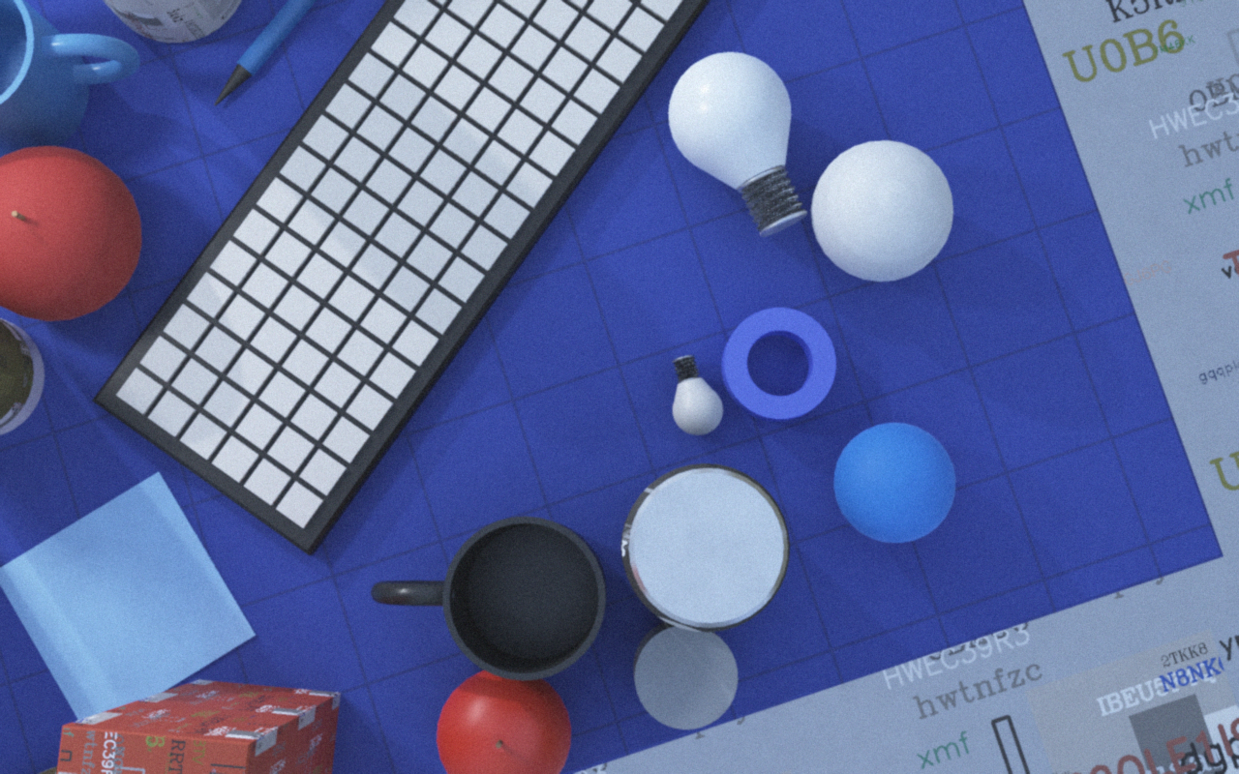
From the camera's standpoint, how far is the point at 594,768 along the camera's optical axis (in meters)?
1.422

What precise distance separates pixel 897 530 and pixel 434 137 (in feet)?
0.957

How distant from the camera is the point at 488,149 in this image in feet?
2.629

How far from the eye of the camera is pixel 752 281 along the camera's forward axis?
813 mm

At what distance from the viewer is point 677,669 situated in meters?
0.740

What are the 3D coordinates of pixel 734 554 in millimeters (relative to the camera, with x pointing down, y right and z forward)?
(68, 47, 666)

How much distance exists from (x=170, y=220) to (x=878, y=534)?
37.8cm

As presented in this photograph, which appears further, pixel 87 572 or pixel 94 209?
pixel 87 572

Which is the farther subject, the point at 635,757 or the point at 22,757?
the point at 635,757

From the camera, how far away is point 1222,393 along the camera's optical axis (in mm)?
1455

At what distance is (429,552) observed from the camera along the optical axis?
80.0 cm

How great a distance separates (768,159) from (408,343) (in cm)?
19.3

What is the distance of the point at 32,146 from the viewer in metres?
0.801

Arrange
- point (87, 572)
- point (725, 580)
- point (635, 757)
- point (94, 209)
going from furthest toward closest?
point (635, 757) → point (87, 572) → point (94, 209) → point (725, 580)

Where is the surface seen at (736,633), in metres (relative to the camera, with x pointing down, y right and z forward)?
(0.119, 0.057, 0.797)

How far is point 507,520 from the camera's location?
709mm

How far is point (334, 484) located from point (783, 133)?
0.891 ft
